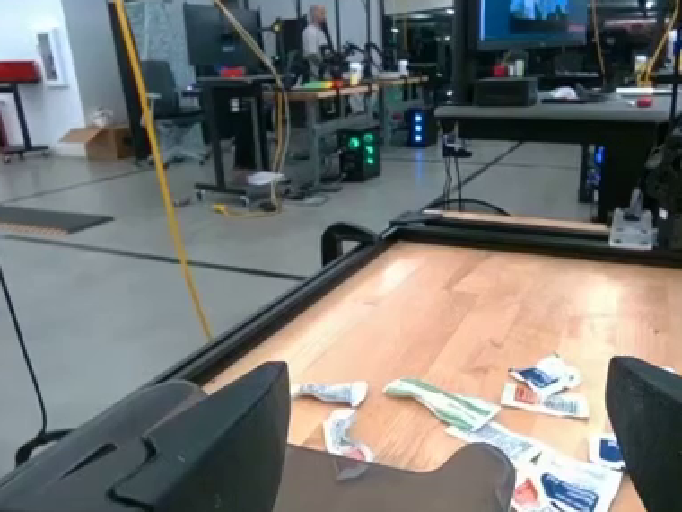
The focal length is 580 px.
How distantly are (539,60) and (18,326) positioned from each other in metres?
2.368

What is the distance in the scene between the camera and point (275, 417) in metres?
0.096

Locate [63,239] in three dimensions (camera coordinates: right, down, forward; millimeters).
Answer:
(-1735, -98, 3810)

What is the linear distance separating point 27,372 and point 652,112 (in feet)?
7.266

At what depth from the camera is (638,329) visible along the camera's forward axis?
0.511 metres

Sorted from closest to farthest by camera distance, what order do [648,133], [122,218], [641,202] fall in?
[641,202] → [648,133] → [122,218]

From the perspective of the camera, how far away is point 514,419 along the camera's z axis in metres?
0.391

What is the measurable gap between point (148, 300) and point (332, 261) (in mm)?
2286

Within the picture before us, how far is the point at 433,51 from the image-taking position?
4.914 meters

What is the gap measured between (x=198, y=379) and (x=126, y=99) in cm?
550.8

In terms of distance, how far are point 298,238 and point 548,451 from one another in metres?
3.301

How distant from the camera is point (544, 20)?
4.002 feet

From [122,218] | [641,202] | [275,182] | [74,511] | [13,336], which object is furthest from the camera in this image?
[275,182]

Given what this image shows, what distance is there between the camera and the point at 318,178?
15.545ft

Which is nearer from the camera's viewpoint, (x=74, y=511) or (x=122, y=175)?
(x=74, y=511)

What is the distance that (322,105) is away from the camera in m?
4.778

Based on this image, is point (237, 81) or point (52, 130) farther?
point (52, 130)

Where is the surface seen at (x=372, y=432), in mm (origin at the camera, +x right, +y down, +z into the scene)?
(22, 119, 390)

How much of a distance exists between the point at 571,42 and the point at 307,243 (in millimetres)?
2388

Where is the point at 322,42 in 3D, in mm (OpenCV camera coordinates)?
(-135, -1632, 4532)

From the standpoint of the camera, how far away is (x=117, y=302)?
9.159ft

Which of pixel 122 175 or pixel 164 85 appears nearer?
pixel 164 85

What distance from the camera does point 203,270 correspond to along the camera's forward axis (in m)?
3.195
